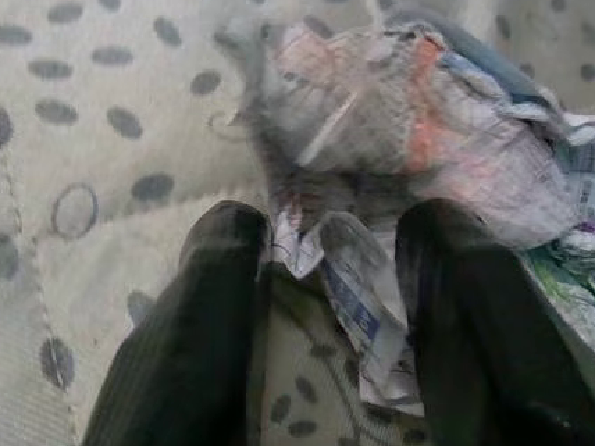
Work out which of the spot at x=57, y=24 and the spot at x=337, y=29 is closer to the camera.
Answer: the spot at x=57, y=24
For this image, determine the depth of the spot at x=275, y=114.
Answer: 11.1 cm
Guess how far the spot at x=319, y=339 is from the lens.
Answer: 10.3 cm
Is the gap between the camera and the spot at x=269, y=0 smaller than 7 cm? Answer yes or no.
Answer: no
how far apart the spot at x=57, y=24 and the spot at x=319, y=339
Answer: 8.3 cm
Between the spot at x=337, y=29 and the spot at x=275, y=114, what's the distance?
Answer: 3.9 cm
